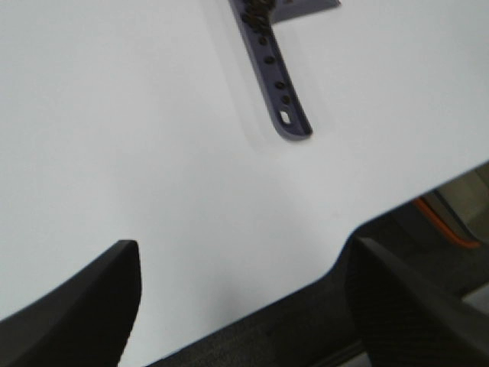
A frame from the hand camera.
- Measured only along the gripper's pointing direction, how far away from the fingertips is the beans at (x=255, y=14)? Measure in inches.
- approx. 13.1 inches
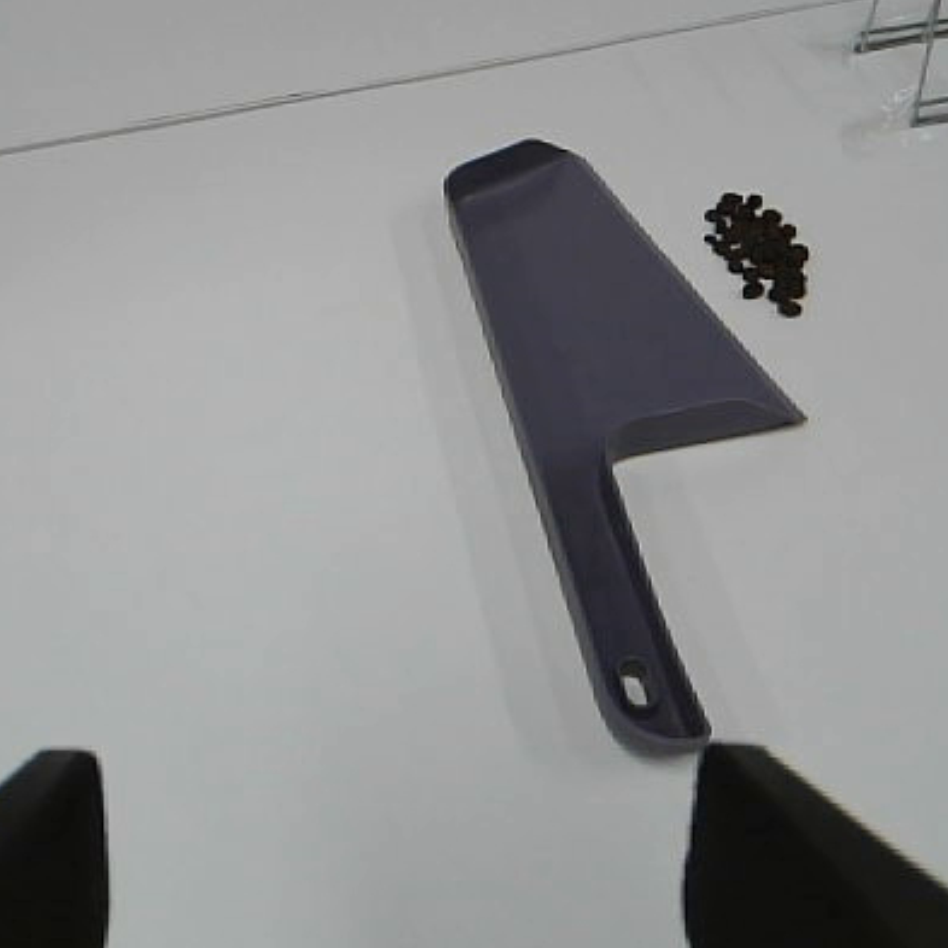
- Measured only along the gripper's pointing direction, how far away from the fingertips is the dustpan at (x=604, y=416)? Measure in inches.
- approx. 15.2 inches
